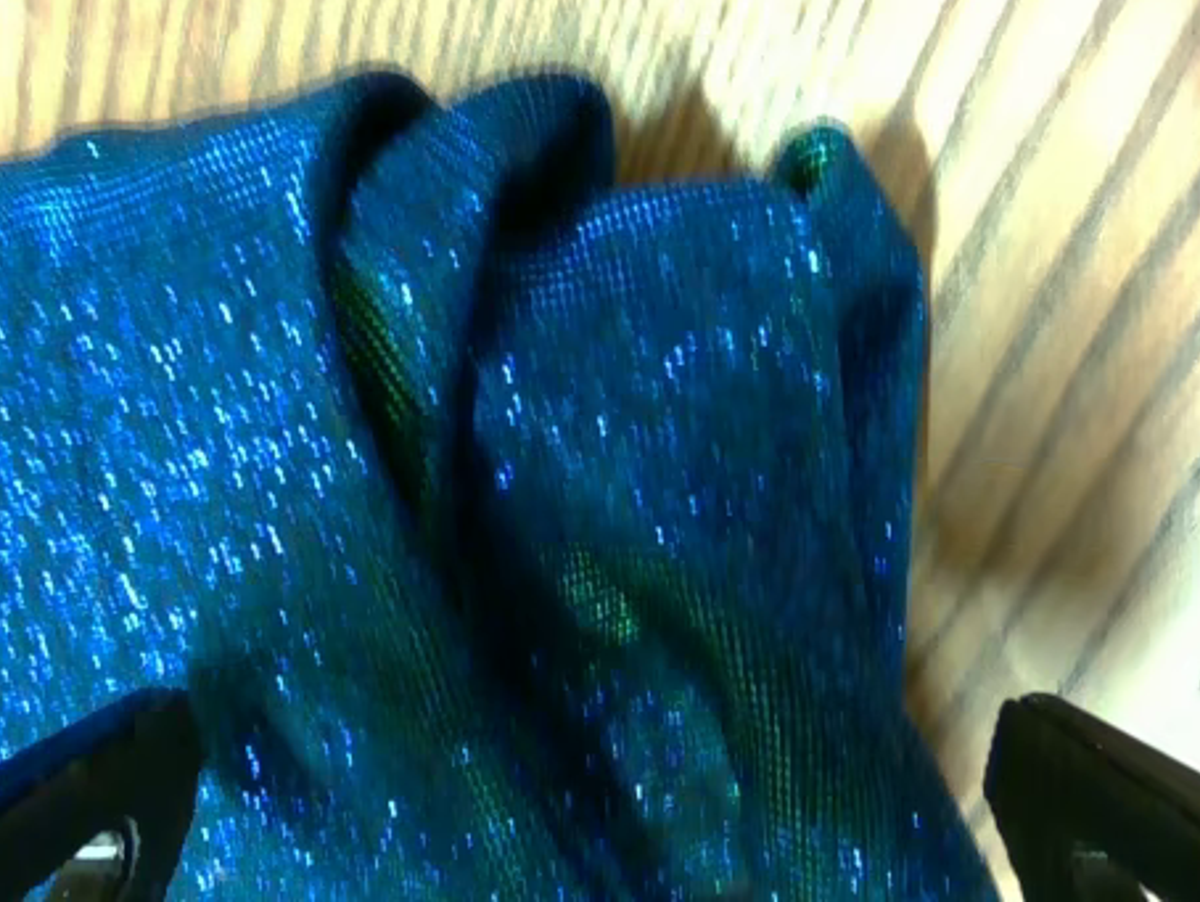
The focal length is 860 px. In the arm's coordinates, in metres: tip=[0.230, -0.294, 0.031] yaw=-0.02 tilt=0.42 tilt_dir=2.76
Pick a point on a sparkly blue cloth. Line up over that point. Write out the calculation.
Sparkly blue cloth: at (315, 416)
Where the gripper would land: (604, 716)
Offset right in the image ≈ -0.034 m
Offset up in the image ≈ 0.033 m
Image right, in the arm's axes = (cos(yaw), sin(yaw)) = (cos(-0.02), sin(-0.02)) = (1.000, -0.020)
Image up, in the arm's axes = (-sin(yaw), cos(yaw)) = (0.020, 1.000)
Move = offset right × image right + offset up × image up = -0.034 × (1.000, -0.020) + 0.033 × (0.020, 1.000) = (-0.033, 0.034) m
New position = tip + move = (0.230, -0.294) + (-0.033, 0.034) = (0.197, -0.260) m
Length of the move = √((-0.033)² + 0.034²) = 0.047 m
Lined up already (within 0.02 m)? 0.047 ≥ 0.02, so no
